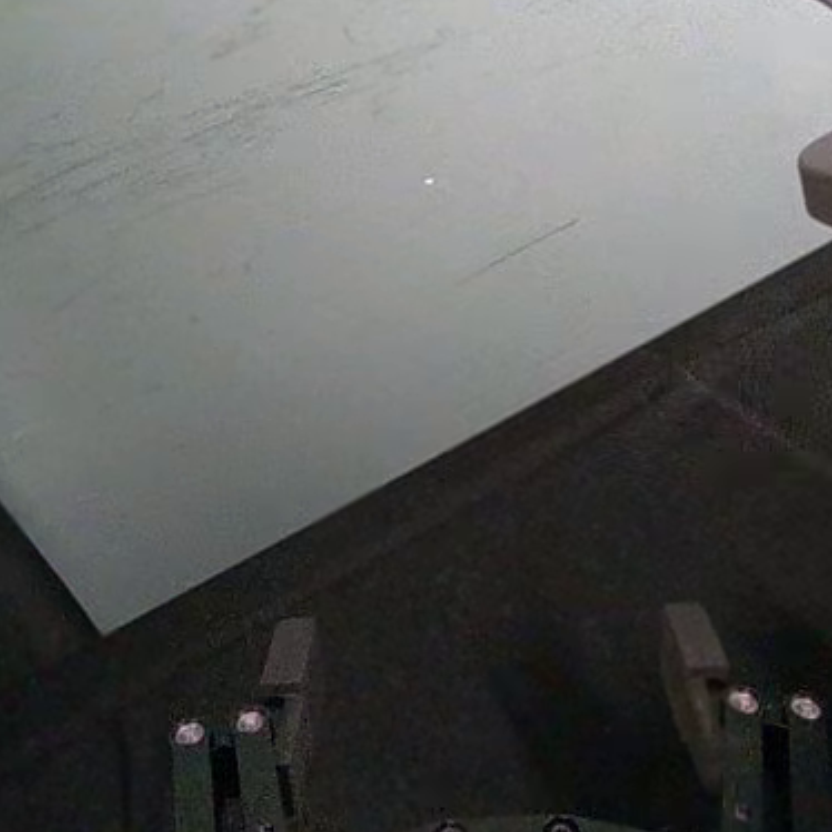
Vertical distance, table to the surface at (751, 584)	0 millimetres
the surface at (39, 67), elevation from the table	204 millimetres
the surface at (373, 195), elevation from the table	37 millimetres
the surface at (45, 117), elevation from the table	174 millimetres
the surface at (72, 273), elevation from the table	71 millimetres
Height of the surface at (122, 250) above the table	72 millimetres
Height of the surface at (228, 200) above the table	76 millimetres
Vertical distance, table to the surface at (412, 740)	0 millimetres
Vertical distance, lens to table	307 millimetres
